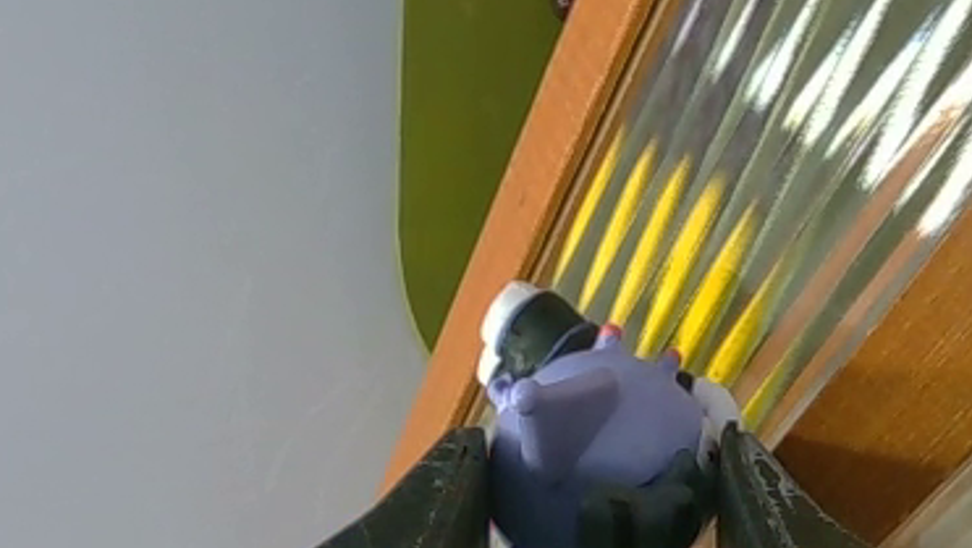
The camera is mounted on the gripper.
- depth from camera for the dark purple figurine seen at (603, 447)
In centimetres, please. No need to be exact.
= 13
